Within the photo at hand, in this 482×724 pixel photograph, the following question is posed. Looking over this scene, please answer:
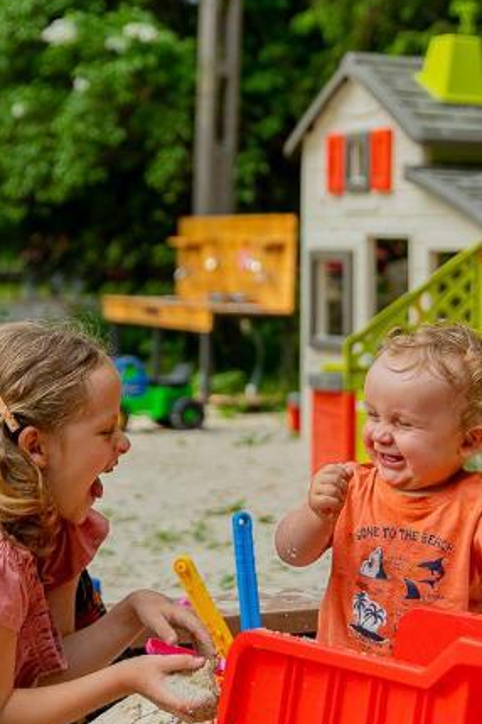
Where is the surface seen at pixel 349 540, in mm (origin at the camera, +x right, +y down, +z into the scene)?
(170, 280, 2361)

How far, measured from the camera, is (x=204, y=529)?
17.4 feet

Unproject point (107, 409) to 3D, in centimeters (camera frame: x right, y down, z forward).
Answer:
(-20, 7, 229)

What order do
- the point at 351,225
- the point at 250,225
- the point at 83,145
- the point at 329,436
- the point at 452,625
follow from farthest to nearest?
the point at 83,145 > the point at 250,225 > the point at 351,225 > the point at 329,436 > the point at 452,625

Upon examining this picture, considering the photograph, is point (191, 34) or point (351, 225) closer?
point (351, 225)

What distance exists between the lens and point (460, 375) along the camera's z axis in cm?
230

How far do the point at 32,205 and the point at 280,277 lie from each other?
4.63m

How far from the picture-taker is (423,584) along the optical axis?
2.29 m

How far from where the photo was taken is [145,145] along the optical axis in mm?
12072

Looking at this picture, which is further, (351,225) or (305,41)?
(305,41)

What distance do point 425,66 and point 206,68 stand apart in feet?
12.0

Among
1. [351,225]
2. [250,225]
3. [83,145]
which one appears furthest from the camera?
[83,145]

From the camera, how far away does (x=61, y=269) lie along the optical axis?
1359 cm

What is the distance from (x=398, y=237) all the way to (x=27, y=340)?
193 inches

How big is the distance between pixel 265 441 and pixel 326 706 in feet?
19.2

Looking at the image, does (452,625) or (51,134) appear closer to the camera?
(452,625)

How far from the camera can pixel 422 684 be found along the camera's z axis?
1909 mm

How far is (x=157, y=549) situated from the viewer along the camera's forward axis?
4.91 metres

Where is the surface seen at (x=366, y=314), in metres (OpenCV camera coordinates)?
(0.61, -0.23, 7.36)

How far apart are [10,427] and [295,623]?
4.49 ft

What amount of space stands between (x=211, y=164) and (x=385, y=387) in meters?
8.50

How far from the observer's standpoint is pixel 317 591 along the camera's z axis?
375 centimetres

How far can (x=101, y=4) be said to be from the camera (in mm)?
11671
